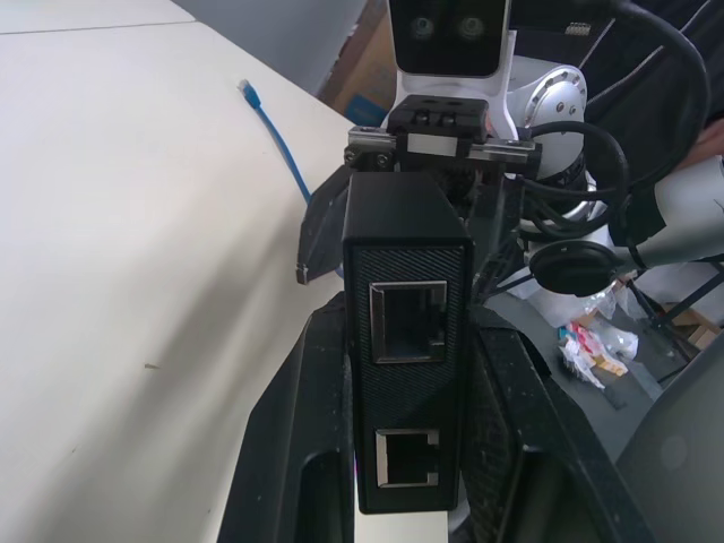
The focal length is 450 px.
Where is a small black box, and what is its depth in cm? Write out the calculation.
Location: (405, 341)
Opposite edges: (348, 342), (465, 342)
Span in the image = 465 − 348 = 117 px
Actual span ≈ 2.0 cm
Distance = focal length × actual span ÷ span in the image = 450 × 2.0 ÷ 117 = 7.7 cm
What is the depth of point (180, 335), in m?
0.229
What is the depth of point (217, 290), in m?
0.266
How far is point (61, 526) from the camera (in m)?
0.149
